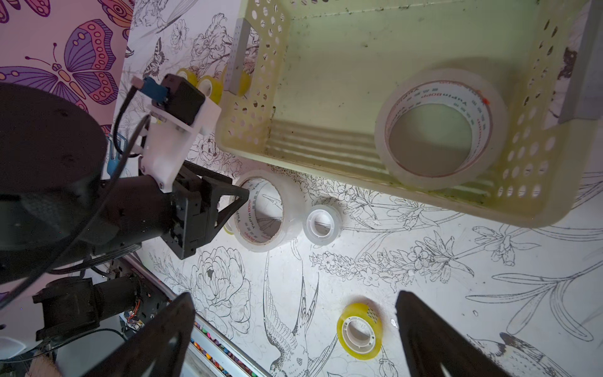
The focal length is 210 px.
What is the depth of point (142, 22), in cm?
50.2
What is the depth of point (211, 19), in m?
0.396
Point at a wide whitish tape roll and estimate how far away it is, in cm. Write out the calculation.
Position in the image: (455, 88)
Opposite edges: (431, 70), (451, 186)
Size in pixels = sqrt((451 - 431)^2 + (186 - 70)^2) = 118 px
Actual size: about 9.7 cm
Depth = focal length * actual size / size in pixels = 210 * 9.7 / 118 = 17.3 cm
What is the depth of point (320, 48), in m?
0.289
